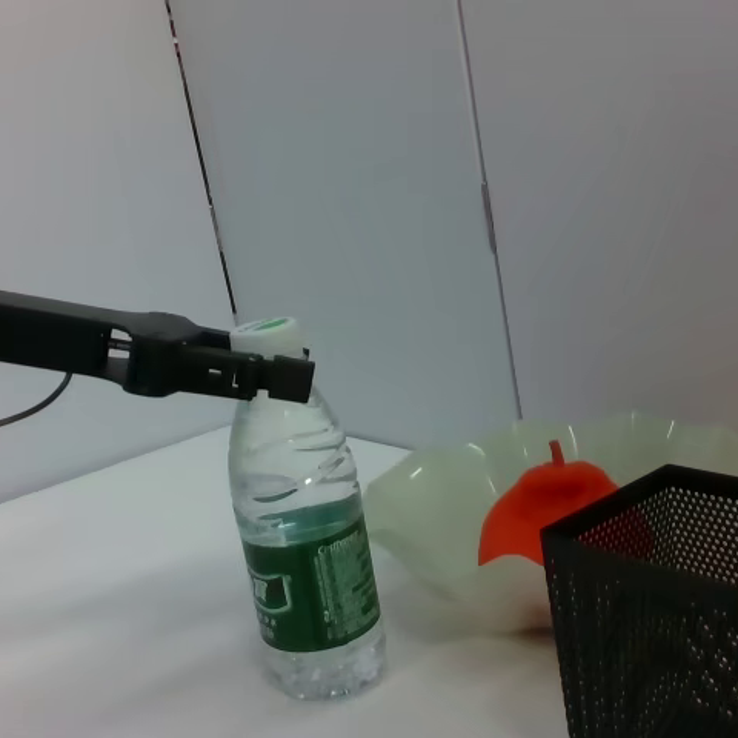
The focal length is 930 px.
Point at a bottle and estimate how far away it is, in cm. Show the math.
Pixel: (309, 569)
Opposite edges: (281, 401), (329, 697)
Size in the image = sqrt((329 - 281)**2 + (697 - 401)**2) = 300 px
True size ~ 14.3 cm
Distance = focal length * true size / size in the image = 930 * 14.3 / 300 = 44.3 cm
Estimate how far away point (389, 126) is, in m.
0.682
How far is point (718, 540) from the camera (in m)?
0.333
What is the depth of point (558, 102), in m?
0.550
